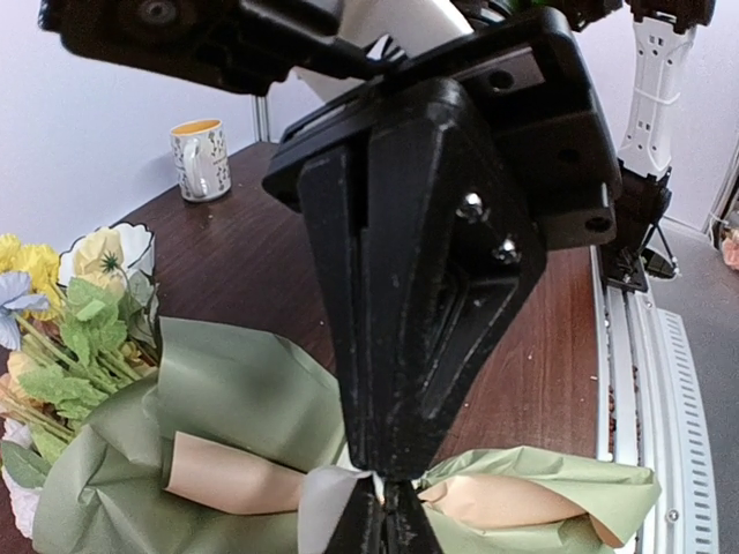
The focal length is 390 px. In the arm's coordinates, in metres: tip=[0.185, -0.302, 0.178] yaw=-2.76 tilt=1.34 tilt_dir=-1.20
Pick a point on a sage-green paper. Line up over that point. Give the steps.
Sage-green paper: at (245, 389)
Going straight down, the gripper lands at: (383, 490)
Offset right in the image ≈ -0.061 m
Offset up in the image ≈ 0.061 m
Image right, in the arm's axes = (cos(yaw), sin(yaw)) = (cos(-2.76), sin(-2.76)) = (-0.928, -0.372)
Image up, in the arm's axes = (-sin(yaw), cos(yaw)) = (0.372, -0.928)
Move = offset right × image right + offset up × image up = -0.061 × (-0.928, -0.372) + 0.061 × (0.372, -0.928) = (0.079, -0.034) m
New position = tip + move = (0.185, -0.302) + (0.079, -0.034) = (0.264, -0.336) m
Length of the move = √(0.079² + (-0.034)²) = 0.086 m
Already lined up (within 0.02 m)? 0.086 ≥ 0.02, so no
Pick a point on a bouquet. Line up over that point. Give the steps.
Bouquet: at (77, 337)
Going straight down, the gripper lands at: (383, 490)
Offset right in the image ≈ -0.204 m
Offset up in the image ≈ 0.101 m
Image right, in the arm's axes = (cos(yaw), sin(yaw)) = (cos(-2.76), sin(-2.76)) = (-0.928, -0.372)
Image up, in the arm's axes = (-sin(yaw), cos(yaw)) = (0.372, -0.928)
Move = offset right × image right + offset up × image up = -0.204 × (-0.928, -0.372) + 0.101 × (0.372, -0.928) = (0.227, -0.018) m
New position = tip + move = (0.185, -0.302) + (0.227, -0.018) = (0.412, -0.320) m
Length of the move = √(0.227² + (-0.018)²) = 0.228 m
Already lined up (within 0.02 m)? 0.228 ≥ 0.02, so no
